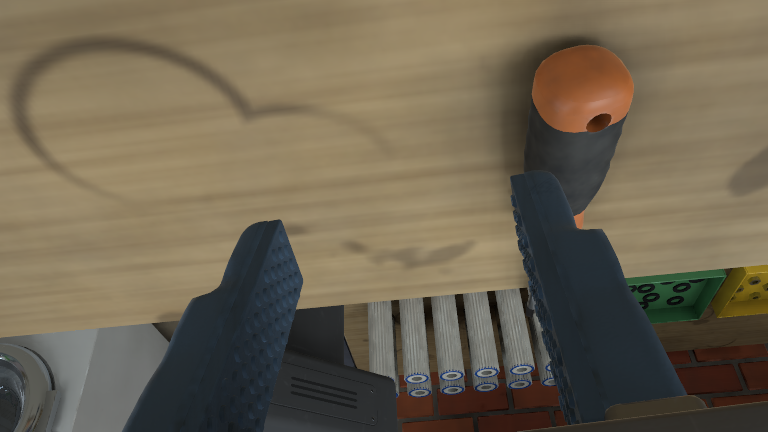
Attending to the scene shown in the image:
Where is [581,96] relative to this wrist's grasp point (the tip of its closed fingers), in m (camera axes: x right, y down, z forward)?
(0.061, -0.043, 0.048)

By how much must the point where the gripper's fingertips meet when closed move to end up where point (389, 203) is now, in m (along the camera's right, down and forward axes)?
(-0.002, -0.010, 0.136)

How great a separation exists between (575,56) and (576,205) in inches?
2.70

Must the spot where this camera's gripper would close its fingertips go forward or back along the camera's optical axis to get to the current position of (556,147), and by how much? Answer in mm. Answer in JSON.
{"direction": "forward", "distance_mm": 67}

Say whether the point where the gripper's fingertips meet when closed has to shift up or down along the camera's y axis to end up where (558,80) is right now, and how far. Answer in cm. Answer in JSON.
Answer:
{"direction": "up", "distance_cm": 4.9}

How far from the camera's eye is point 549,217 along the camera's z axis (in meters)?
0.12

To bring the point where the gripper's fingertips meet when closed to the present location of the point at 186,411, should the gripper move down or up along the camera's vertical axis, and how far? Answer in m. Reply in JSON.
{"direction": "down", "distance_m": 0.028}

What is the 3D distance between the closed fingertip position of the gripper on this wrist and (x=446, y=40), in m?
0.09

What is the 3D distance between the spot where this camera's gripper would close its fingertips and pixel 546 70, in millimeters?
94

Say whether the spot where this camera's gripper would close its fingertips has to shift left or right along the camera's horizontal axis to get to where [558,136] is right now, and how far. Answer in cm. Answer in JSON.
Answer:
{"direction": "right", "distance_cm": 5.7}

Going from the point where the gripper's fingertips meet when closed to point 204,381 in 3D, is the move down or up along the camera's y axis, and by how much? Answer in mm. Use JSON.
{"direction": "down", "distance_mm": 25}

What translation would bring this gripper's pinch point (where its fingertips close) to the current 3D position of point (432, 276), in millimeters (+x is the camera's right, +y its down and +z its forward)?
(23, 30, 191)

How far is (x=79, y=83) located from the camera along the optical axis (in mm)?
226

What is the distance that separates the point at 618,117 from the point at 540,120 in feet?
0.09

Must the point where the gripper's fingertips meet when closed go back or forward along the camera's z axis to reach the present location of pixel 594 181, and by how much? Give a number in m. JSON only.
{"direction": "forward", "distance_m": 0.085}

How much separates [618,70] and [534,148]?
0.04 m

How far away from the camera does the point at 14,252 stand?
1.018 feet

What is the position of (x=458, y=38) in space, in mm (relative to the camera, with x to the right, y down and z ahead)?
(26, -63, 217)

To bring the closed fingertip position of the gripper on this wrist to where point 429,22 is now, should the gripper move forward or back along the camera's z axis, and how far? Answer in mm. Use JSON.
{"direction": "forward", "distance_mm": 57}

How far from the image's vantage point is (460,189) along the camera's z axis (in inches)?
11.21
